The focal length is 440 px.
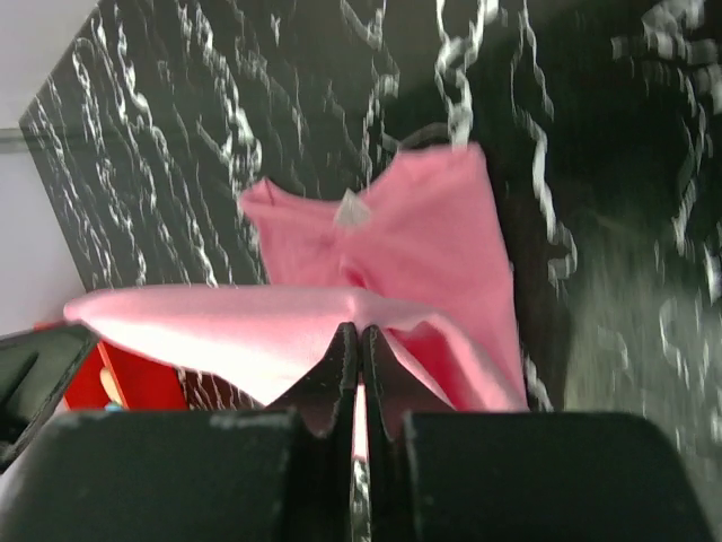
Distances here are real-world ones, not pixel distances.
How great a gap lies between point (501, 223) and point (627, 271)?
7.0 centimetres

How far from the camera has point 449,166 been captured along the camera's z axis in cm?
26.1

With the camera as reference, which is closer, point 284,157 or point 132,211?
point 284,157

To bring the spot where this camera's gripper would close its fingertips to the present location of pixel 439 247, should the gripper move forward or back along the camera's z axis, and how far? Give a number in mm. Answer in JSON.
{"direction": "forward", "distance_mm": 125}

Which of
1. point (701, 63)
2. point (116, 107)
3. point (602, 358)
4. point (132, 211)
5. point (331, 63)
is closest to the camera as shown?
point (701, 63)

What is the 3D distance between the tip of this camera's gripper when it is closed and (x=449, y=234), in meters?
0.14

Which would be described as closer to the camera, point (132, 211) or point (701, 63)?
point (701, 63)

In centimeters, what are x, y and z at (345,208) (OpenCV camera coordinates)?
(-1.4, -4.9, 31.9)

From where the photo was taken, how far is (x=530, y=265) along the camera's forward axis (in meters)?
0.26

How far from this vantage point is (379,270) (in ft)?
0.99

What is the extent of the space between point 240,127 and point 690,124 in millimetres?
312

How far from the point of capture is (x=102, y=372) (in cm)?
73.0

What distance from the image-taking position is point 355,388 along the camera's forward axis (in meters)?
0.09

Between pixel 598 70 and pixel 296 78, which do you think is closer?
pixel 598 70

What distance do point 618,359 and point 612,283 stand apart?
4.4cm

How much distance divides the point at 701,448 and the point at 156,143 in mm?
512

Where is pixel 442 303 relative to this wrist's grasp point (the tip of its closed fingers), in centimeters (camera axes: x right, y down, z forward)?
(5.1, -0.2, 13.4)

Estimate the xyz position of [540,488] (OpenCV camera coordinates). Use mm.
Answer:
(12, 15, 31)

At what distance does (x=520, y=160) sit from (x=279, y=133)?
19.2cm

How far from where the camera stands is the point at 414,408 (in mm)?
80

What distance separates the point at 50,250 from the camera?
734mm

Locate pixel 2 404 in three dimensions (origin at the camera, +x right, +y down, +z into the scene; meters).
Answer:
(-0.214, 0.076, 0.258)

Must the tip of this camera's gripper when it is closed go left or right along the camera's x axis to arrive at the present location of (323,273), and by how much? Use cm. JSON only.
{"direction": "left", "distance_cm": 3.1}

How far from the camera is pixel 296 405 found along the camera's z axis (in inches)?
3.21

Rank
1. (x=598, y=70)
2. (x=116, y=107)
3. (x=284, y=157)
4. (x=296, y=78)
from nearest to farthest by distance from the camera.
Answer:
(x=598, y=70) < (x=296, y=78) < (x=284, y=157) < (x=116, y=107)

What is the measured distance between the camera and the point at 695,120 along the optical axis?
0.19 meters

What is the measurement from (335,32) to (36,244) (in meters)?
0.69
